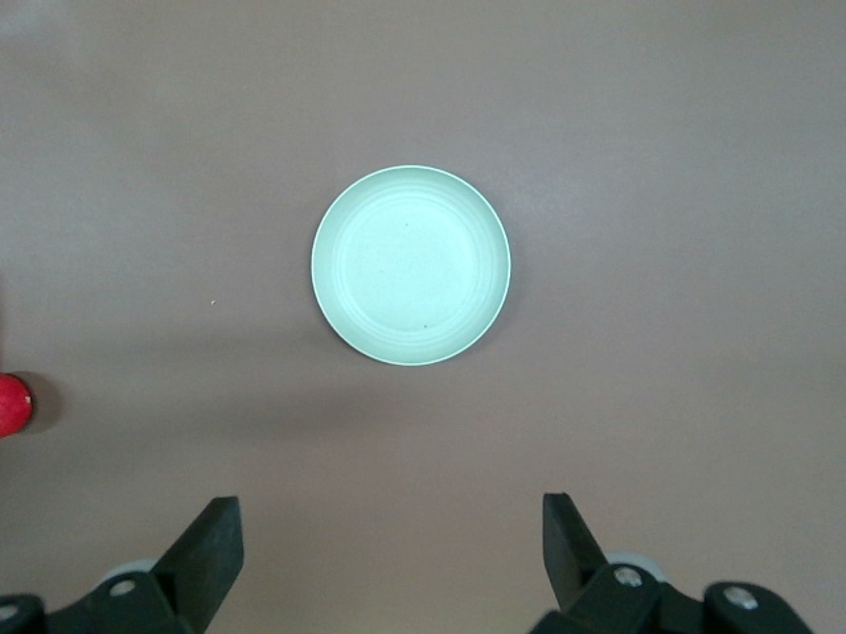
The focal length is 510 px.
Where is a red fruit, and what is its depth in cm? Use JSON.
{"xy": [16, 402], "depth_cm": 57.3}
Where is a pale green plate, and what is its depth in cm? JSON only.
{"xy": [410, 254], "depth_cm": 59.6}
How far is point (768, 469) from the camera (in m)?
0.64
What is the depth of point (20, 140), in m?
0.58
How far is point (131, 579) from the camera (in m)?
0.11
